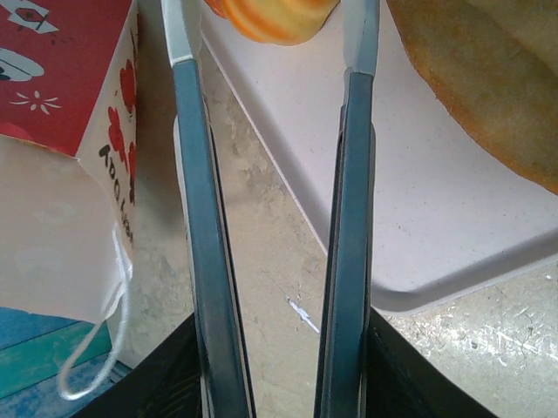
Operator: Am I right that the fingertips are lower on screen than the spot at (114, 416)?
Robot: Nope.
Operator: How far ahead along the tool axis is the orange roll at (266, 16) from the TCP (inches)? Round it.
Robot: About 4 inches.
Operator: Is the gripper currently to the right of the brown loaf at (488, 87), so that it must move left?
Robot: Nope.
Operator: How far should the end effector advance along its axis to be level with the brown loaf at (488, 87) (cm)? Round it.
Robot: About 5 centimeters.
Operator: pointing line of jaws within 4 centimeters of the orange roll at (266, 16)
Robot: Nope.
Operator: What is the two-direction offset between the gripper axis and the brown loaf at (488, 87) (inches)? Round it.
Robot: Right by 3 inches and up by 2 inches.
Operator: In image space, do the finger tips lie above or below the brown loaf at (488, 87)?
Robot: Below.
